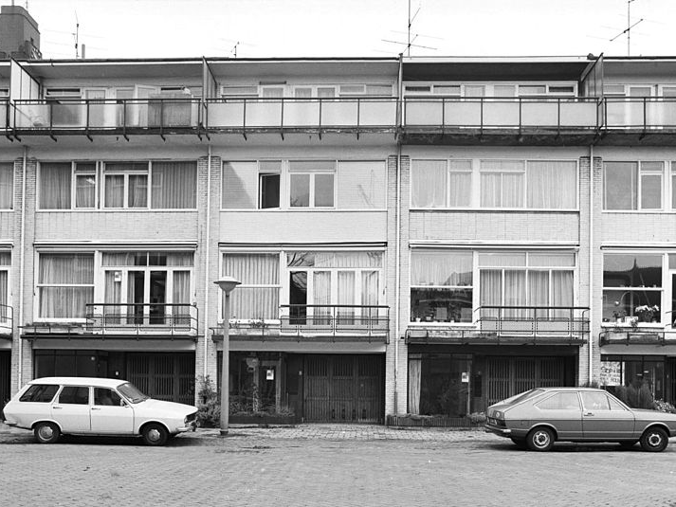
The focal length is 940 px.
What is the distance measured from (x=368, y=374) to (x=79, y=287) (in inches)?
348

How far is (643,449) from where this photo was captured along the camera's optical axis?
67.9 ft

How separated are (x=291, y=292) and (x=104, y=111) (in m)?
7.45

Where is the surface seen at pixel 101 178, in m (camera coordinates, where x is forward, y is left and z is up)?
(27.66, 6.94, 2.20)

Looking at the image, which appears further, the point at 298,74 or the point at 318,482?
the point at 298,74

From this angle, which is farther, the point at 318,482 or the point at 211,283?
the point at 211,283

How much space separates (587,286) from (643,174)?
3619mm

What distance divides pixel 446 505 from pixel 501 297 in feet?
48.7

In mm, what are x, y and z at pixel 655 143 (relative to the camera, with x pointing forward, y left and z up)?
(26894, -9025, 3125)

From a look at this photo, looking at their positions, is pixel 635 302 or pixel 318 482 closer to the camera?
pixel 318 482

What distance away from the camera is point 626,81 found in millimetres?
27763

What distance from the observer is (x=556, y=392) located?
20567 millimetres

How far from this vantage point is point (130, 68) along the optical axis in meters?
27.6

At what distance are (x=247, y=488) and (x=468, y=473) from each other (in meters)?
4.12

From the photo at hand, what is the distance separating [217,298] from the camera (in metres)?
27.2

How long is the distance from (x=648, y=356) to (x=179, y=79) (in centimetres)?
1586

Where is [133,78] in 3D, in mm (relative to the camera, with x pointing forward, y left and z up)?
(28280, 6156, 5272)

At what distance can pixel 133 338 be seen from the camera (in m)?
26.5

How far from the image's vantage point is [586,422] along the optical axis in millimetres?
20229

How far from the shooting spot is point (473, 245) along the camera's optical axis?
26949mm

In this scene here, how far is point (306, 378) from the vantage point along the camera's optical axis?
27398 mm
